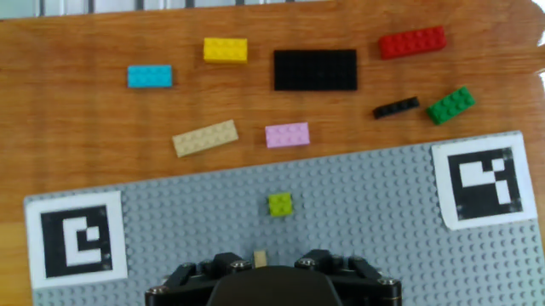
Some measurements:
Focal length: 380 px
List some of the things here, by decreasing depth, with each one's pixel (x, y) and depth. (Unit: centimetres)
- black lego brick: [294, 70]; 29.7 cm
- blue lego brick: [139, 76]; 29.5 cm
- red lego brick: [413, 42]; 29.3 cm
- yellow lego brick: [215, 135]; 29.3 cm
- black and white marker: [482, 182]; 29.3 cm
- yellow lego brick: [216, 50]; 29.1 cm
- black lego brick: [380, 112]; 29.1 cm
- lime green lego brick: [455, 104]; 29.0 cm
- gray lego baseplate: [381, 206]; 29.0 cm
- pink lego brick: [296, 133]; 28.8 cm
- black and white marker: [73, 240]; 28.8 cm
- beige lego brick: [260, 257]; 28.3 cm
- lime green lego brick: [280, 205]; 28.2 cm

